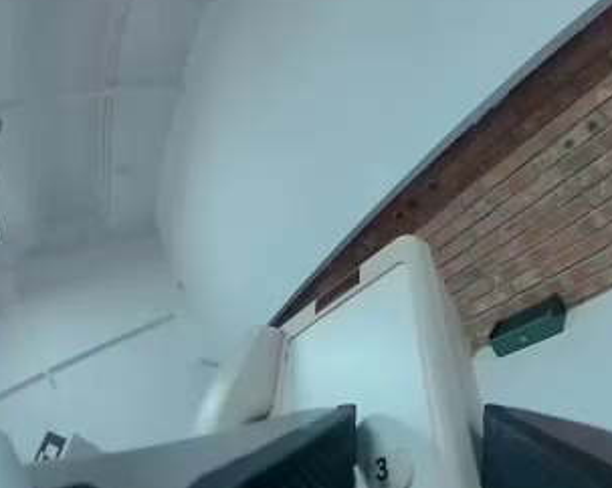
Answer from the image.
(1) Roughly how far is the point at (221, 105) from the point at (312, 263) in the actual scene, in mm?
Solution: 1035 millimeters
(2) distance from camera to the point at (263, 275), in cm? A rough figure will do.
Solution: 179 centimeters
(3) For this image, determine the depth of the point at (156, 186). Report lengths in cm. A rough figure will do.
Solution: 288 centimeters
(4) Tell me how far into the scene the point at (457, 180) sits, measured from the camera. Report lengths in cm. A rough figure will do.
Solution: 93 centimeters
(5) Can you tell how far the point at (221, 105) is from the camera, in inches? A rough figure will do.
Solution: 67 inches
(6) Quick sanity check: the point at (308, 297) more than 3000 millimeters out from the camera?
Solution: no
